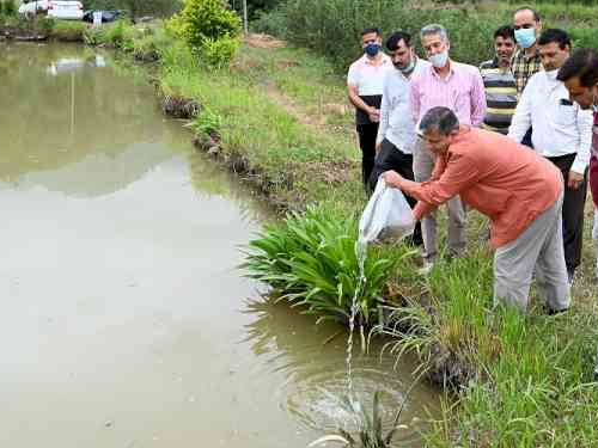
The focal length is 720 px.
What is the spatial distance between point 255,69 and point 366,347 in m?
11.5

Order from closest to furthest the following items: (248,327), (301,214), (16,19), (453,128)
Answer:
(453,128) → (248,327) → (301,214) → (16,19)

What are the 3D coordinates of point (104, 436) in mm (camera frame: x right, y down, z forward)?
(-1005, 1105, 3823)

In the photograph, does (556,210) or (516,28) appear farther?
(516,28)

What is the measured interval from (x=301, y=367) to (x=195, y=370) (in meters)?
0.64

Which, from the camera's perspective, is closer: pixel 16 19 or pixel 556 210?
pixel 556 210

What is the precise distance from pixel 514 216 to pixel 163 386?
2239mm

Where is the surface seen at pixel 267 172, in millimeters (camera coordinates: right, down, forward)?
(-333, -546, 7728)

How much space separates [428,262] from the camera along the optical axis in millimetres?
4801

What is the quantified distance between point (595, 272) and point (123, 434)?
3.02m

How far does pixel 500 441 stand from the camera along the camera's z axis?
9.38 feet

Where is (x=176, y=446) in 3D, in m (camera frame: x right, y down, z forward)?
(-0.62, 1.13, 3.71)

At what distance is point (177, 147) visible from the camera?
1030 cm

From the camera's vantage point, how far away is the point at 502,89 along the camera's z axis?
505cm

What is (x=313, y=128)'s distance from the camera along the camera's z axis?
9.55 metres

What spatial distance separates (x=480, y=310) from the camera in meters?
3.78

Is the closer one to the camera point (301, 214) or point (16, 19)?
point (301, 214)

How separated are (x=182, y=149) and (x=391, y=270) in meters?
6.06

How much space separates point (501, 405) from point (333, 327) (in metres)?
1.82

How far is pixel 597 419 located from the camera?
9.49 ft

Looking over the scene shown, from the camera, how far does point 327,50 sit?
17243mm

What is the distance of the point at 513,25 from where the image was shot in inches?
190

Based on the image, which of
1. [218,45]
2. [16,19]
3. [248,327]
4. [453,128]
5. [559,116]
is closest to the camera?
[453,128]
